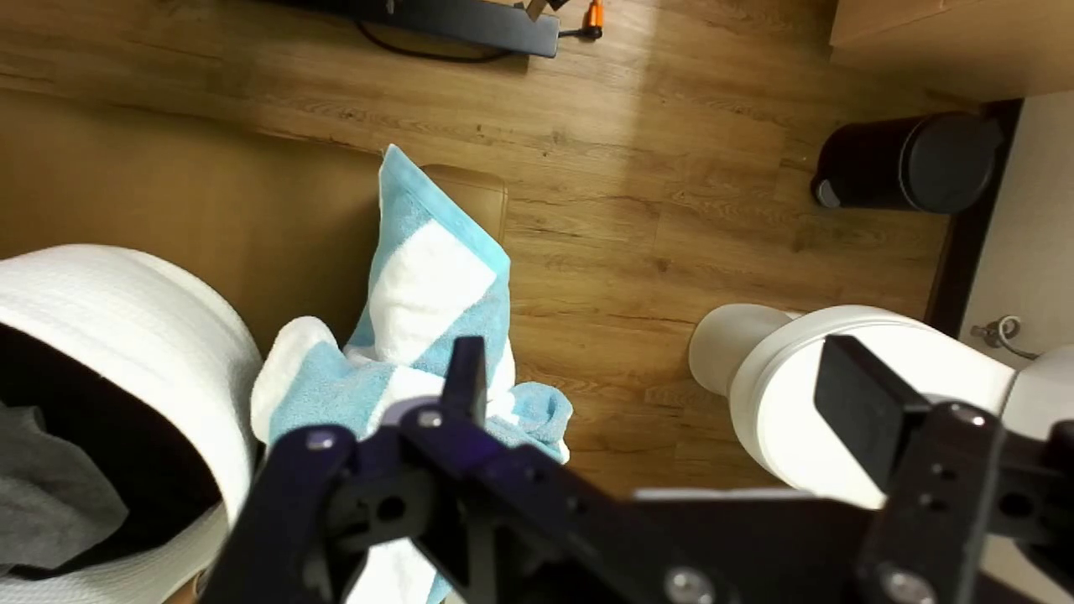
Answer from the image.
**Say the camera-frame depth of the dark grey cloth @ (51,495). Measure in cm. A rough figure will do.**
Approximately 63cm.

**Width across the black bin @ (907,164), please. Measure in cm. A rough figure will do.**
Approximately 18cm.

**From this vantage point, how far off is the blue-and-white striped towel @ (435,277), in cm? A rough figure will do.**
Approximately 64cm.

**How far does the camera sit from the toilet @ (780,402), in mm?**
Approximately 1057mm.

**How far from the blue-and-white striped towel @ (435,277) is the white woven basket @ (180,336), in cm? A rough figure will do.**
Approximately 26cm.

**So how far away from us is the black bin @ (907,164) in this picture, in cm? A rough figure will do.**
Approximately 120cm.

